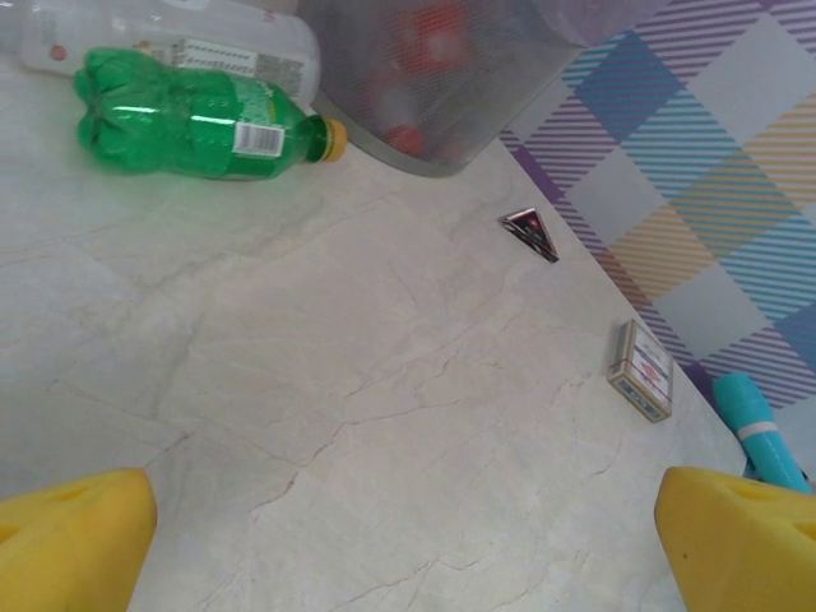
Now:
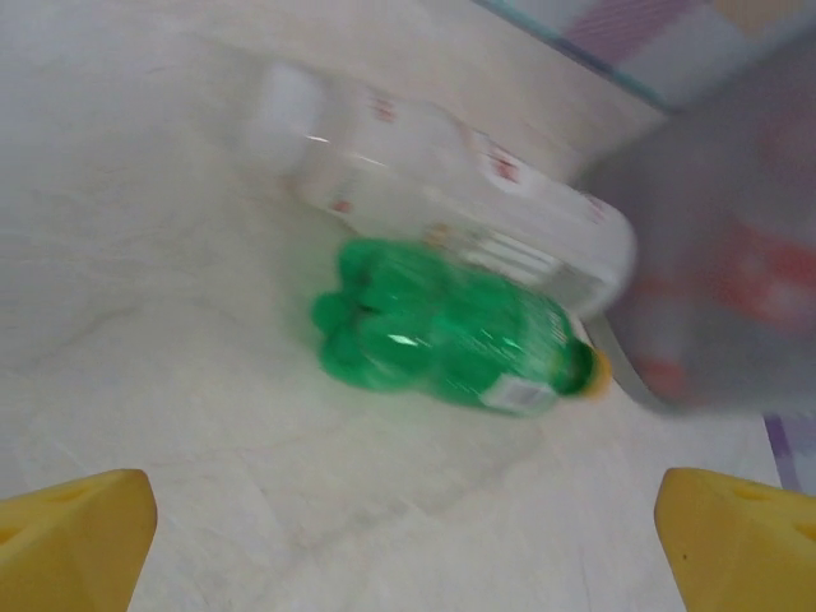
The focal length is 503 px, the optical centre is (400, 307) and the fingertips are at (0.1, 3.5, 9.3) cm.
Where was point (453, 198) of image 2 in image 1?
[138, 17]
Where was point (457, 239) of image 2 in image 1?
[160, 51]
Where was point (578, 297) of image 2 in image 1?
[291, 82]
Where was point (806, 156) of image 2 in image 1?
out of view
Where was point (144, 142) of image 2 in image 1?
out of view
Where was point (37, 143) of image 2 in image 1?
out of view
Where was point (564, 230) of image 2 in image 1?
[245, 29]
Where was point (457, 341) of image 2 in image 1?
[184, 106]
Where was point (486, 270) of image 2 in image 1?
[197, 69]
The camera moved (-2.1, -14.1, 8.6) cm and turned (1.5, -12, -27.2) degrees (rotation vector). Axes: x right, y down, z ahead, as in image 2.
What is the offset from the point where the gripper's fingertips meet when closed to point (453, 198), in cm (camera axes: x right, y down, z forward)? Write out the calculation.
In image 1: (138, 17)
Lens distortion: small
Corrected for the turn = (138, 17) rotated by (-1.5, 12, 27.2) degrees = (402, -9)
Parallax in y = -9 - 198 = -207 px
Pixels from centre = -9 - 307 = -316 px
Depth = (focal length × move down - pixels from centre × move ahead) / parallax = (503 × (-14.1) - (-316) × 8.6) / (-207) = (-7092.3 - (-2717.6)) / (-207) = -4374.7 / (-207) = 21.1 cm
Right of the camera = (x - centre x) × depth / focal length = (453 - 400) × 21.1 / 503 = 2.2 cm
Down from the camera = (y - centre y) × depth / focal length = (198 - 307) × 21.1 / 503 = -4.6 cm
From the fingertips = (right, down, depth) - fingertips = (2.2, -4.6, 21.1) - (0.1, 3.5, 9.3) = (2.1, -8.1, 11.8) cm
Between the fingers? no
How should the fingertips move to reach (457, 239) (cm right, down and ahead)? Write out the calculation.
In image 1: (160, 51)
Lens distortion: small
Corrected for the turn = (160, 51) rotated by (-1.5, 12, 27.2) degrees = (406, 26)
Parallax in y = 26 - 239 = -213 px
Pixels from centre = 26 - 307 = -281 px
Depth = (focal length × move down - pixels from centre × move ahead) / parallax = (503 × (-14.1) - (-281) × 8.6) / (-213) = (-7092.3 - (-2416.6)) / (-213) = -4675.7 / (-213) = 22.0 cm
Right of the camera = (x - centre x) × depth / focal length = (457 - 400) × 22.0 / 503 = 2.5 cm
Down from the camera = (y - centre y) × depth / focal length = (239 - 307) × 22.0 / 503 = -3.0 cm
From the fingertips = (right, down, depth) - fingertips = (2.5, -3.0, 22.0) - (0.1, 3.5, 9.3) = (2.4, -6.5, 12.7) cm
Between the fingers? no
